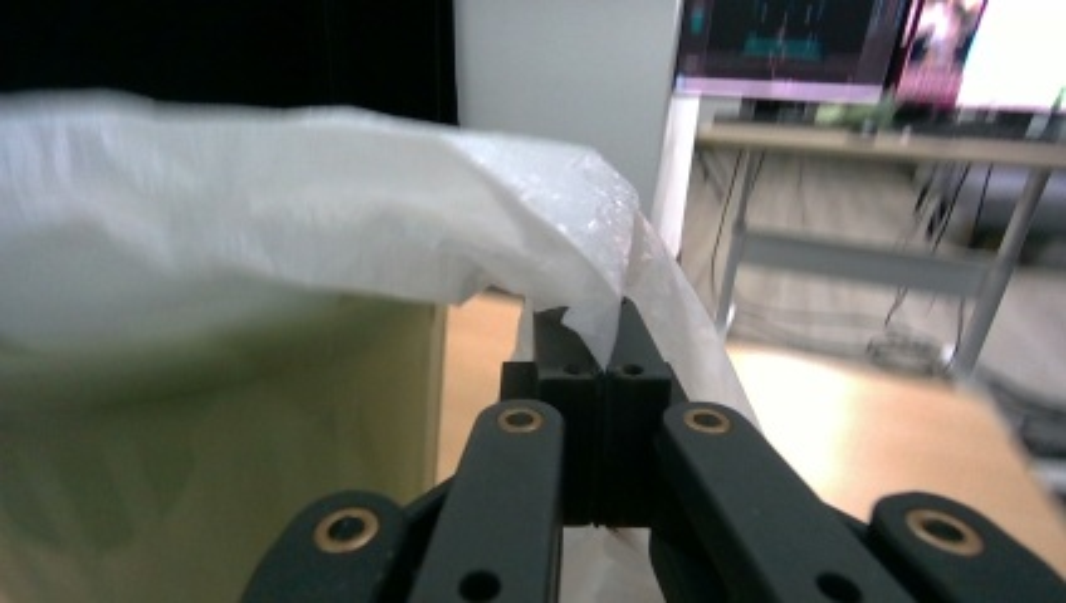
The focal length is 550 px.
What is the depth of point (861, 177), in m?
4.770
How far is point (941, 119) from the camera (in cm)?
148.1
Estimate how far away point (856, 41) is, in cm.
152.9
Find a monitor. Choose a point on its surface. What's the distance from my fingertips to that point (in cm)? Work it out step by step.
Where the fingertips would meet: pixel (575, 332), depth ≈ 11.2 cm
Monitor: pixel (805, 51), depth ≈ 157.6 cm
Ahead = object depth - fingertip depth = 157.6 - 11.2 = 146.4 cm
Right of the fingertips ≈ 78.6 cm
Down from the fingertips ≈ -73.1 cm
Distance = √(ahead² + right² + down²) = √(146.4² + 78.6² + (-73.1)²) = 181.5 cm
